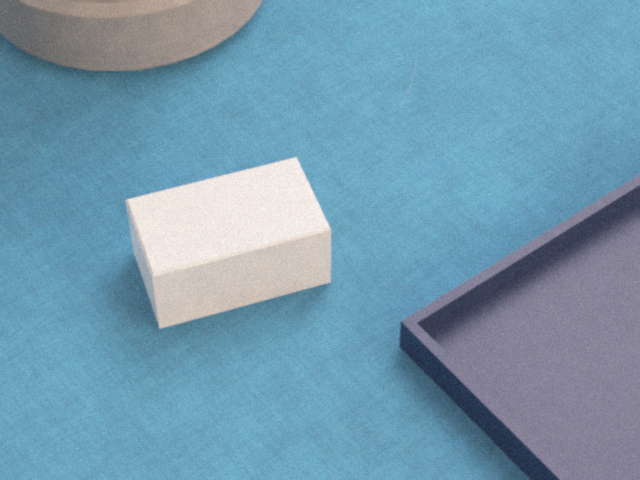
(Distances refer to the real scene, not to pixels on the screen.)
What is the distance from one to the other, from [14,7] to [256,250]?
0.530 ft

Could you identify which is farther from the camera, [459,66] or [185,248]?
[459,66]

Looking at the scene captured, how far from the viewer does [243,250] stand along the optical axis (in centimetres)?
44.6

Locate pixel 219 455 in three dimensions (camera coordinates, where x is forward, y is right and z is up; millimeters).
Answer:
(427, -32, -68)

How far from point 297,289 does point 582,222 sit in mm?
102

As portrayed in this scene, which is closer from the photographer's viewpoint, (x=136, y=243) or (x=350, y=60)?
(x=136, y=243)

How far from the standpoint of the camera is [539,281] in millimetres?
470

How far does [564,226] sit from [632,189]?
3.2cm

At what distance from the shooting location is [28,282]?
474 mm

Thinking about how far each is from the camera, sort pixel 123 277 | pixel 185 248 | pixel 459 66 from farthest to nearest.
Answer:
1. pixel 459 66
2. pixel 123 277
3. pixel 185 248

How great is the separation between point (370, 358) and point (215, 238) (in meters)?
0.07

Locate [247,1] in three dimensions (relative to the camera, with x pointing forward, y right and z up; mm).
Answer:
(554, -30, 97)

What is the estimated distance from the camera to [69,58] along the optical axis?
0.54 metres

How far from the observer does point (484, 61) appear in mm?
550

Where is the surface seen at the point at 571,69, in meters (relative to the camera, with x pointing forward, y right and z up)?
(0.547, 0.101, 0.068)

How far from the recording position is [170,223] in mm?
453

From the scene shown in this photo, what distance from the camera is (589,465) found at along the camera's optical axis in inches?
16.57

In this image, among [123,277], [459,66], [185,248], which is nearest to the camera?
[185,248]

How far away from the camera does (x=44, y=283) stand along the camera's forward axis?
0.47 meters

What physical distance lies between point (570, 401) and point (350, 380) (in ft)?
0.23

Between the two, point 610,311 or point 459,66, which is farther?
point 459,66

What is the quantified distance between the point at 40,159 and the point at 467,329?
0.578 feet

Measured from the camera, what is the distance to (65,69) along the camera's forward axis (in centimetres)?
54.8
